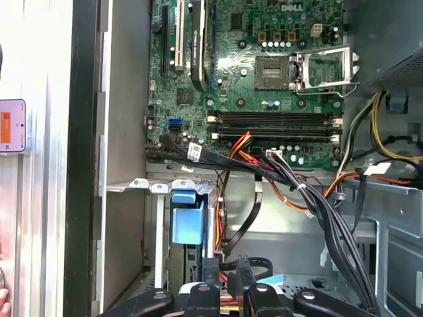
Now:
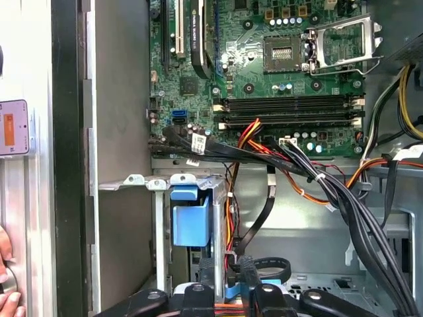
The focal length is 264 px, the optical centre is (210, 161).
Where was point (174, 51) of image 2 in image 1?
[173, 63]
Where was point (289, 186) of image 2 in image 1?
[273, 193]
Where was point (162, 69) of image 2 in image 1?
[161, 80]
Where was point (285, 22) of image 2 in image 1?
[276, 44]
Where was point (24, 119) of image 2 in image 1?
[22, 118]
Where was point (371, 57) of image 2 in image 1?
[349, 82]
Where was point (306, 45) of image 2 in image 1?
[293, 66]
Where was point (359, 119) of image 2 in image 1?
[337, 136]
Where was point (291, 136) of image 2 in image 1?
[277, 148]
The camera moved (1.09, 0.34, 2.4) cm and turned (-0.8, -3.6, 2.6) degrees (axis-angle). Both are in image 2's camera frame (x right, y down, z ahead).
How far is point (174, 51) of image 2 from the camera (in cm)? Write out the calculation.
In image 1: (173, 63)
Lens distortion: small
With the camera's turn undone = (173, 63) rotated by (0.8, 3.6, -2.6) degrees = (185, 61)
Shift in x = 185 - 174 = 11 px
Pixels from centre = 185 - 210 = -25 px
Depth = (focal length * move right - pixels from centre * move ahead) / shift = (264 * 1.09 - (-25) * 2.4) / 11 = (287.76 - (-60)) / 11 = 347.76 / 11 = 31.6 cm
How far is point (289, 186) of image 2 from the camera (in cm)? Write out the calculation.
In image 1: (273, 193)
Lens distortion: small
With the camera's turn undone = (273, 193) rotated by (0.8, 3.6, -2.6) degrees = (292, 186)
Shift in x = 292 - 289 = 3 px, too small to triangulate
Depth: about 31.4 cm
